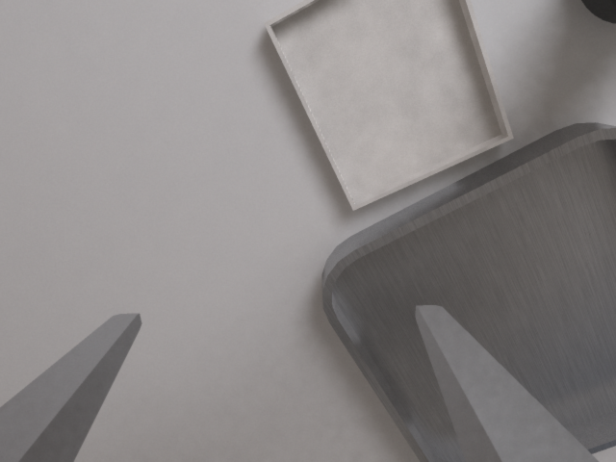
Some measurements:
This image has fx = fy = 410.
The distance from the tray at [392, 88] to the spot at pixel [240, 167] is 5.3 inches.
The tray at [392, 88] sits 12.1 inches from the camera.
The vector from the spot at pixel [583, 138] to the spot at pixel [331, 67] has a length of 7.3 inches.
From the viewpoint of this photo, the spot at pixel [240, 167] is 13.2 inches away.
